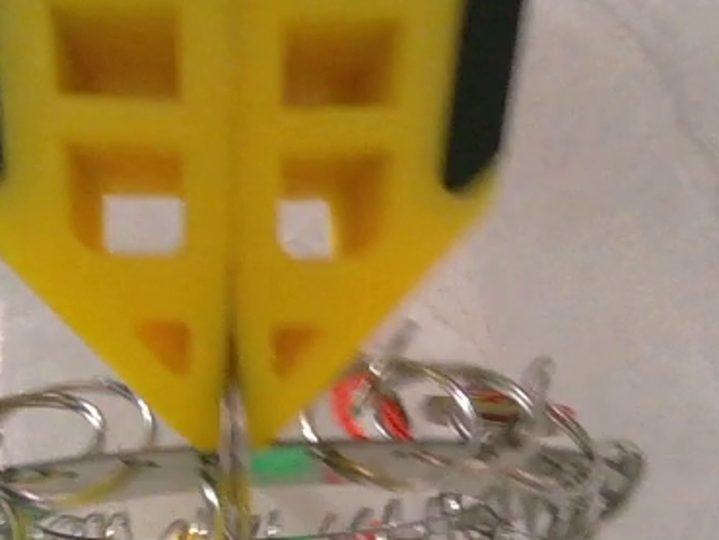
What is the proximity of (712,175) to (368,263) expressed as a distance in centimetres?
32.9

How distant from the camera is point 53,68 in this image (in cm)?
6.0

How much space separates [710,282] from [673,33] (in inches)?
5.25

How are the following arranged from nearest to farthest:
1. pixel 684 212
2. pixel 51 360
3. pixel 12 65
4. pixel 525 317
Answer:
pixel 12 65
pixel 51 360
pixel 525 317
pixel 684 212

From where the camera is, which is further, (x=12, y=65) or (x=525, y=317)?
(x=525, y=317)

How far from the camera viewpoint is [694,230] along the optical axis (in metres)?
0.345

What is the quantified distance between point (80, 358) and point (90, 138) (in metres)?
0.250

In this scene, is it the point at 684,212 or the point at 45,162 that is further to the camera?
the point at 684,212

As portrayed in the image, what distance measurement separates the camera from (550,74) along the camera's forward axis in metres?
0.374

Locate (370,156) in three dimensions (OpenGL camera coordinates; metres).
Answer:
(0.001, 0.010, -0.069)

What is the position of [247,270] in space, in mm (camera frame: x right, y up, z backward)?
(-10, 0, -70)

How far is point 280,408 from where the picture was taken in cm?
7.6

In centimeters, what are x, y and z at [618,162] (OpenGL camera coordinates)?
(11.6, 4.8, -35.7)

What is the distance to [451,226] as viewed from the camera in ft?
0.239

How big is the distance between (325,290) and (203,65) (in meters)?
0.023

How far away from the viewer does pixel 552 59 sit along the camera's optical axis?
37.8 cm

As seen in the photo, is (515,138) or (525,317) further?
(515,138)

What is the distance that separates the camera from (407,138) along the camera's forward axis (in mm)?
68

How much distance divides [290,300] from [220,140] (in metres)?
0.016

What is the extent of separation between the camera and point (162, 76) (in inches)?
2.72

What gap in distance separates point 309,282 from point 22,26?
0.033 metres

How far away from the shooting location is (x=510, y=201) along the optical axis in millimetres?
343

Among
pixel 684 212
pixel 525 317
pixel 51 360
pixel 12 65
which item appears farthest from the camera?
pixel 684 212
